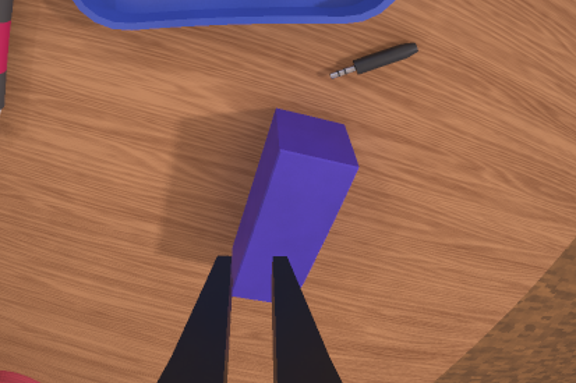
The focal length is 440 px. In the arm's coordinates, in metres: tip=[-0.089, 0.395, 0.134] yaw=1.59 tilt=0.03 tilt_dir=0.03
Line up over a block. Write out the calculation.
Block: pixel (292, 199)
Going straight down, the gripper lands at: (253, 93)
Gap right in the picture ~ 0.019 m
Gap up in the picture ~ -0.036 m
Picture right, in the arm's axes = (cos(yaw), sin(yaw)) = (cos(1.59), sin(1.59)) = (-0.019, 1.000)
Picture up, in the arm's axes = (-sin(yaw), cos(yaw)) = (-1.000, -0.019)
Move = gap right * picture right + gap up * picture up = 0.019 * (-0.019, 1.000) + (-0.036) * (-1.000, -0.019) = (0.036, 0.020) m
New position = tip + move = (-0.089, 0.395) + (0.036, 0.020) = (-0.053, 0.415) m
Length of the move = sqrt(0.036**2 + 0.020**2) = 0.041 m
Lined up before moving (within 0.02 m)? 0.041 >= 0.02, so no
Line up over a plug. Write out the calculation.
Plug: pixel (378, 60)
Going straight down, the gripper lands at: (253, 93)
Gap right in the picture ~ 0.062 m
Gap up in the picture ~ 0.023 m
Picture right, in the arm's axes = (cos(yaw), sin(yaw)) = (cos(1.59), sin(1.59)) = (-0.019, 1.000)
Picture up, in the arm's axes = (-sin(yaw), cos(yaw)) = (-1.000, -0.019)
Move = gap right * picture right + gap up * picture up = 0.062 * (-0.019, 1.000) + 0.023 * (-1.000, -0.019) = (-0.024, 0.062) m
New position = tip + move = (-0.089, 0.395) + (-0.024, 0.062) = (-0.113, 0.457) m
Length of the move = sqrt((-0.024)**2 + 0.062**2) = 0.066 m
Lined up before moving (within 0.02 m)? 0.066 >= 0.02, so no
